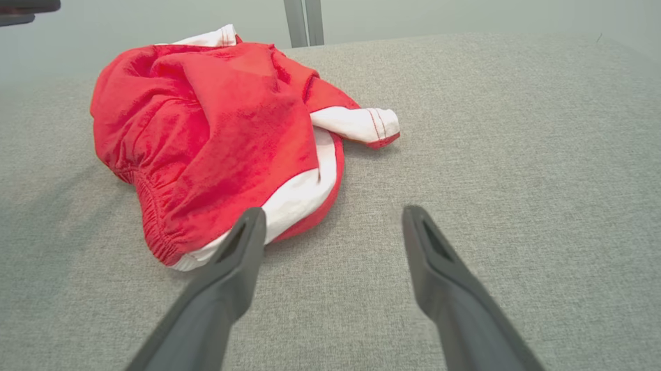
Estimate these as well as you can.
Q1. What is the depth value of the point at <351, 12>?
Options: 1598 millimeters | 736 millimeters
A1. 736 millimeters

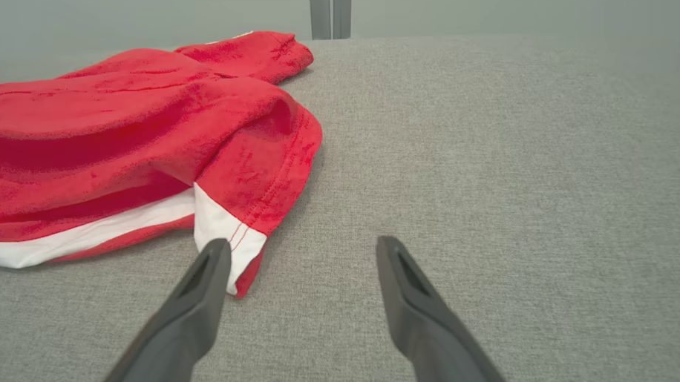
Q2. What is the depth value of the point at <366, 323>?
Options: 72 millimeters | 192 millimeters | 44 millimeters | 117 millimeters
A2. 192 millimeters

